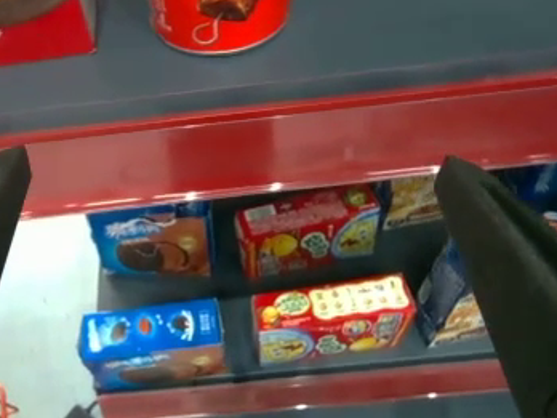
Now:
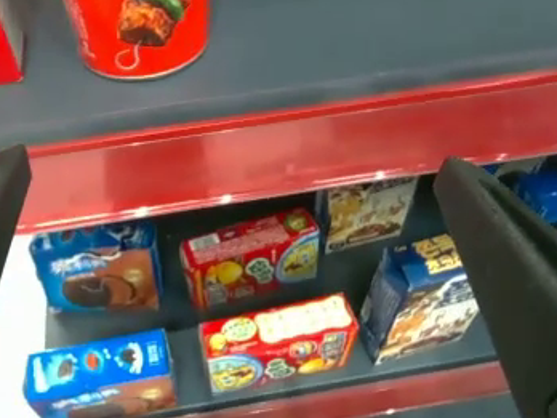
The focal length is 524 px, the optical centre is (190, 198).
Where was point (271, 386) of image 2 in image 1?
[319, 361]
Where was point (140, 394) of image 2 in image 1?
[189, 360]
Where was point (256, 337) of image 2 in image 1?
[310, 312]
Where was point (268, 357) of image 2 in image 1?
[320, 333]
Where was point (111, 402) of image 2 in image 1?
[161, 366]
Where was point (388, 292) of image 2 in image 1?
[451, 277]
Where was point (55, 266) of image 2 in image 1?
[110, 229]
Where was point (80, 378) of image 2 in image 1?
[133, 341]
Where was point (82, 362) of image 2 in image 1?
[135, 326]
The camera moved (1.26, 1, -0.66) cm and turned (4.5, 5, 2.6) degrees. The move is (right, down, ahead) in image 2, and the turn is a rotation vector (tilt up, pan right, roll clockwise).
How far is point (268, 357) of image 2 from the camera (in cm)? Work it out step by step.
Match in image 1: (320, 333)
Lens distortion: small
Corrected for the turn = (320, 333) rotated by (-4.5, -5, -2.6) degrees = (282, 370)
Parallax in x = 282 - 268 = 14 px
Pixels from centre = 282 - 190 = 92 px
Depth = (focal length × move right - pixels from centre × move ahead) / parallax = (524 × 1.26 - 92 × (-0.66)) / 14 = (660.24 - (-60.72)) / 14 = 720.96 / 14 = 51.5 cm
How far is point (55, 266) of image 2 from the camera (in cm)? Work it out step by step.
Match in image 1: (110, 229)
Lens distortion: small
Corrected for the turn = (110, 229) rotated by (-4.5, -5, -2.6) degrees = (64, 276)
Parallax in y = 276 - 266 = 10 px
Pixels from centre = 276 - 198 = 78 px
Depth = (focal length × move down - pixels from centre × move ahead) / parallax = (524 × 1 - 78 × (-0.66)) / 10 = (524 - (-51.48)) / 10 = 575.48 / 10 = 57.5 cm
